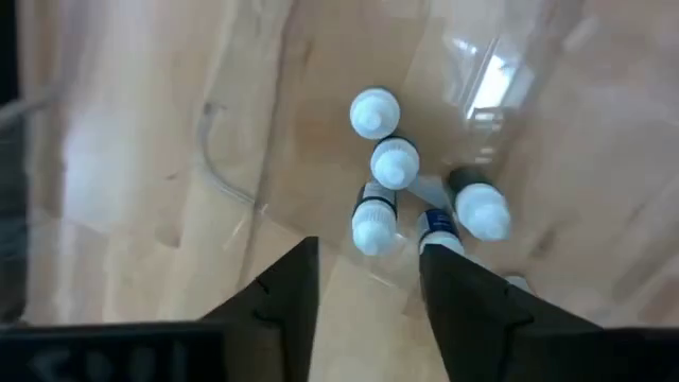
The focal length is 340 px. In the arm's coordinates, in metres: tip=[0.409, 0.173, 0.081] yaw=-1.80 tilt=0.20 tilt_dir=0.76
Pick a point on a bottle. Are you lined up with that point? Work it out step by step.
Bottle: at (373, 219)
Spot straight below the gripper: (378, 230)
Offset right in the picture ~ -0.002 m
Offset up in the picture ~ 0.004 m
Picture right, in the arm's axes = (cos(yaw), sin(yaw)) = (cos(-1.80), sin(-1.80)) = (-0.227, -0.974)
Picture up, in the arm's axes = (-sin(yaw), cos(yaw)) = (0.974, -0.227)
Move = offset right * picture right + offset up * picture up = -0.002 * (-0.227, -0.974) + 0.004 * (0.974, -0.227) = (0.004, 0.001) m
New position = tip + move = (0.409, 0.173) + (0.004, 0.001) = (0.413, 0.174) m
Length of the move = sqrt(0.004**2 + 0.001**2) = 0.004 m
Lined up (within 0.02 m)? 0.004 < 0.02, so yes
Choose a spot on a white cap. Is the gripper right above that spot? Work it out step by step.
White cap: at (376, 109)
Spot straight below the gripper: (378, 230)
Offset right in the picture ~ -0.002 m
Offset up in the picture ~ 0.045 m
Picture right, in the arm's axes = (cos(yaw), sin(yaw)) = (cos(-1.80), sin(-1.80)) = (-0.227, -0.974)
Picture up, in the arm's axes = (-sin(yaw), cos(yaw)) = (0.974, -0.227)
Move = offset right * picture right + offset up * picture up = -0.002 * (-0.227, -0.974) + 0.045 * (0.974, -0.227) = (0.044, -0.008) m
New position = tip + move = (0.409, 0.173) + (0.044, -0.008) = (0.453, 0.165) m
Length of the move = sqrt(0.044**2 + (-0.008)**2) = 0.045 m
Lined up (within 0.02 m)? 0.045 >= 0.02, so no
